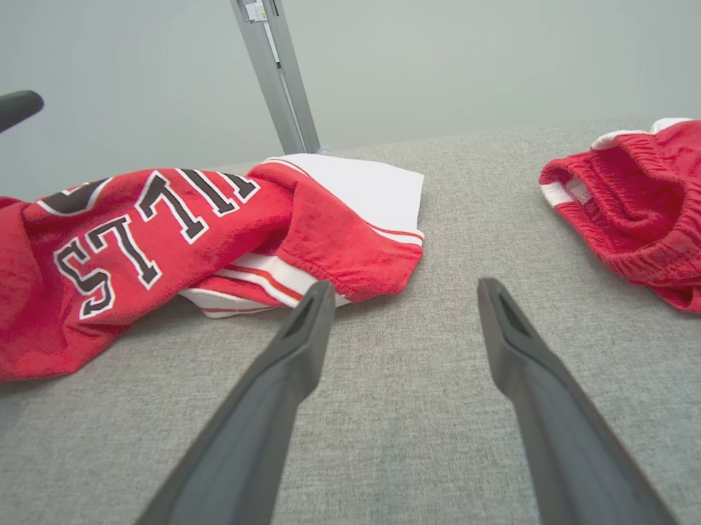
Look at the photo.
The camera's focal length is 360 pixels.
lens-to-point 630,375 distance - 5.5 inches
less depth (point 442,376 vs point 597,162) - Point 442,376
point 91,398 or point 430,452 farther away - Point 91,398
